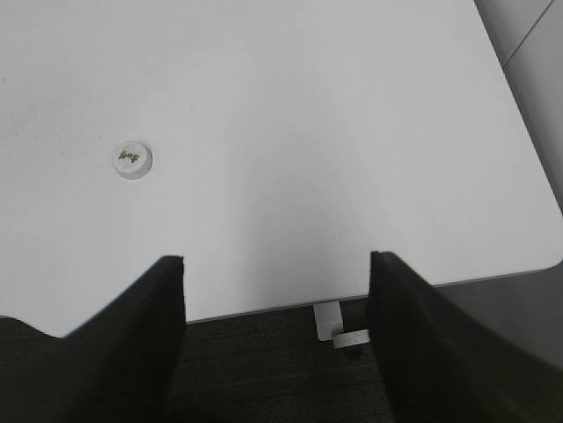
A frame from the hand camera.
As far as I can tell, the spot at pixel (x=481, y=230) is 35 centimeters from the camera.
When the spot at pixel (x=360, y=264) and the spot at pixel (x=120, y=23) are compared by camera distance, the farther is the spot at pixel (x=120, y=23).
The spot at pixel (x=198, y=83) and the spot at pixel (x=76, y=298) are 20 centimeters apart.
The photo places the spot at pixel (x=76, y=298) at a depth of 32 centimeters.
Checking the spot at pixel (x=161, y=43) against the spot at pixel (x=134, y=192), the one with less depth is the spot at pixel (x=134, y=192).
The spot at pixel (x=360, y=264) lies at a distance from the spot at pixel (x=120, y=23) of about 32 centimeters.
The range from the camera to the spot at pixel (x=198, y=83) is 39 centimeters.
